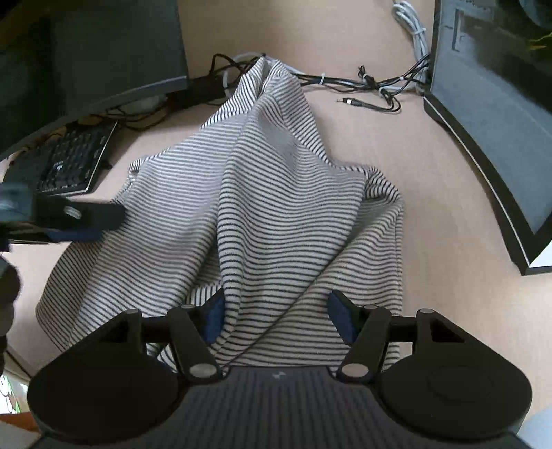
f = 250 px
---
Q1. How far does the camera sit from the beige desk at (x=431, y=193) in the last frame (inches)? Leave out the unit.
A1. 10

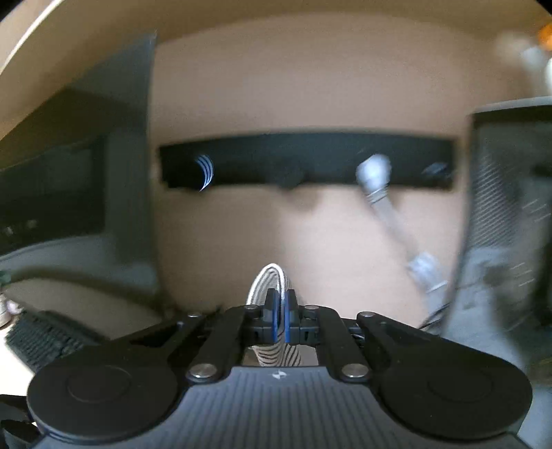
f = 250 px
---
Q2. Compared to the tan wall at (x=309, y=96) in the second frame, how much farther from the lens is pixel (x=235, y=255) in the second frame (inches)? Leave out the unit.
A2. 4

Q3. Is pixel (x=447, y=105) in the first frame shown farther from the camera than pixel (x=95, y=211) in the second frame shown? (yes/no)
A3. Yes.

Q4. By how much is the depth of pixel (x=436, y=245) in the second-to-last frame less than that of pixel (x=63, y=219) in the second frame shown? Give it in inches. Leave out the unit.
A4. 3

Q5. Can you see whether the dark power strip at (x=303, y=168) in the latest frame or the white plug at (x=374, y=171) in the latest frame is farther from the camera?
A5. dark power strip

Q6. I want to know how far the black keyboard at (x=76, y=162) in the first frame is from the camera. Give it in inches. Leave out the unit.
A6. 12

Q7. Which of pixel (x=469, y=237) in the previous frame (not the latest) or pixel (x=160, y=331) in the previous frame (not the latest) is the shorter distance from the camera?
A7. pixel (x=160, y=331) in the previous frame (not the latest)

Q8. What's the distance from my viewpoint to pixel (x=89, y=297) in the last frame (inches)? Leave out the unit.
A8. 12

